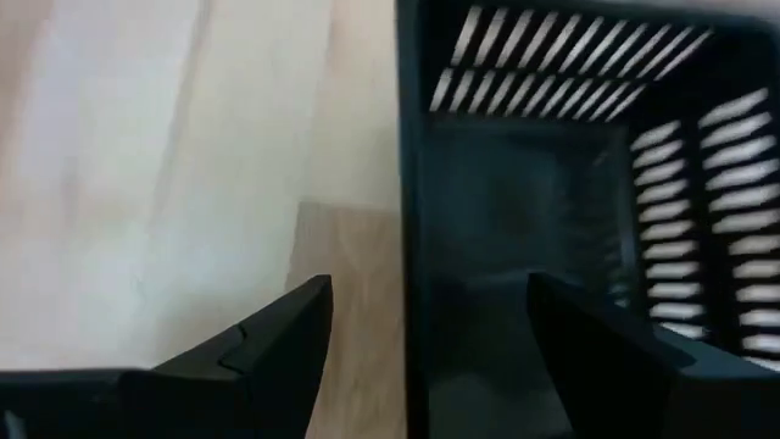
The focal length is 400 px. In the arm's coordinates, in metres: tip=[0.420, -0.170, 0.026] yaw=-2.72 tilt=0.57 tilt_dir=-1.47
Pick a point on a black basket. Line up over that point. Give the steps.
Black basket: at (591, 164)
Where the gripper would land: (409, 293)
Offset right in the image: about 0.071 m
Offset up in the image: about 0.049 m
Image right, in the arm's axes = (cos(yaw), sin(yaw)) = (cos(-2.72), sin(-2.72)) = (-0.912, -0.409)
Image up, in the arm's axes = (-sin(yaw), cos(yaw)) = (0.409, -0.912)
Move = offset right * image right + offset up * image up = 0.071 * (-0.912, -0.409) + 0.049 * (0.409, -0.912) = (-0.045, -0.074) m
Target = tip + move = (0.420, -0.170) + (-0.045, -0.074) = (0.375, -0.244) m
Length of the move = sqrt((-0.045)^2 + (-0.074)^2) = 0.087 m
Lined up before the move (within 0.02 m)? 0.087 >= 0.02, so no
